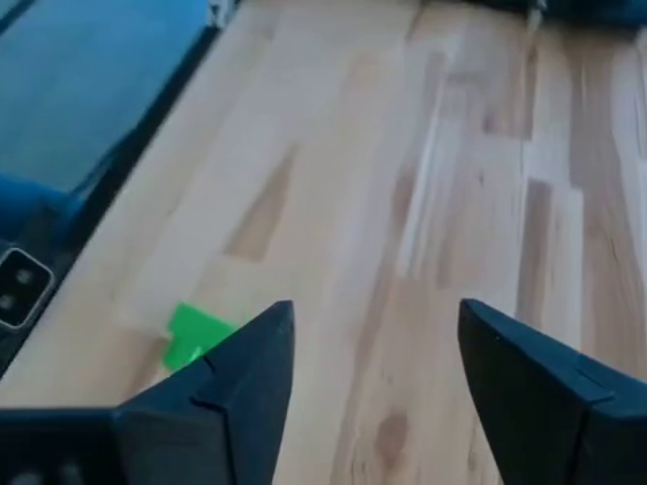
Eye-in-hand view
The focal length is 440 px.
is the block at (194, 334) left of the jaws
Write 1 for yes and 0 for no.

1

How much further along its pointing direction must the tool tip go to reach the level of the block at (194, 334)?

about 13.2 cm

